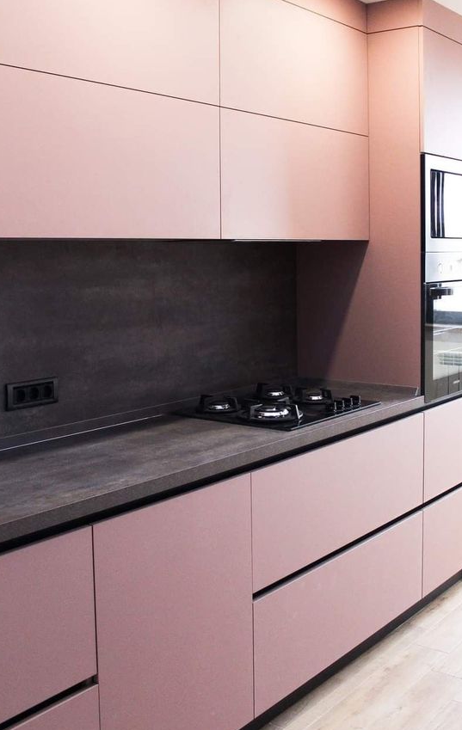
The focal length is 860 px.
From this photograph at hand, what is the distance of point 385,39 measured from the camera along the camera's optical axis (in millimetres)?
3387

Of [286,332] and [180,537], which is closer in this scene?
[180,537]

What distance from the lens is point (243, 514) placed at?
245 centimetres

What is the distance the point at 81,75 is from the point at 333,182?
131 cm

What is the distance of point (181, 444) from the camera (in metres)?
2.56

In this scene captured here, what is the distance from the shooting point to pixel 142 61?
7.87ft

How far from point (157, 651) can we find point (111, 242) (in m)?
1.29

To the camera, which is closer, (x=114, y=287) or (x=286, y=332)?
(x=114, y=287)

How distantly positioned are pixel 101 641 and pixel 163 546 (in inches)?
10.7

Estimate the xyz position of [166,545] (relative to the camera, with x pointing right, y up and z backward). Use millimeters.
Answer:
(-161, -452, -2193)

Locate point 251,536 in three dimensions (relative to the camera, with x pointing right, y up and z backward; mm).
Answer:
(60, -491, -2490)

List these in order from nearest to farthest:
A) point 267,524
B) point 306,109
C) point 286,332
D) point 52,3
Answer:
point 52,3 → point 267,524 → point 306,109 → point 286,332

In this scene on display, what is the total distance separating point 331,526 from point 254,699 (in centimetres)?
59

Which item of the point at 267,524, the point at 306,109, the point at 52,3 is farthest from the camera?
the point at 306,109

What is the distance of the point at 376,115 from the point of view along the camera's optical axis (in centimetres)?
344

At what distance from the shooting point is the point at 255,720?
2662 mm

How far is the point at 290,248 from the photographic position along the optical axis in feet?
12.3

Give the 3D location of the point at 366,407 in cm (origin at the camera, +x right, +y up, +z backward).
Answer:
(49, -15, -310)

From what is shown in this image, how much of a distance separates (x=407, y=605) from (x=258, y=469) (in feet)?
3.99

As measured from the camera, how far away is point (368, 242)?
139 inches

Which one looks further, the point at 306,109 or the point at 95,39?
the point at 306,109

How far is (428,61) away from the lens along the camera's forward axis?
333 cm

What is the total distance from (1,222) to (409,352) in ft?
6.18
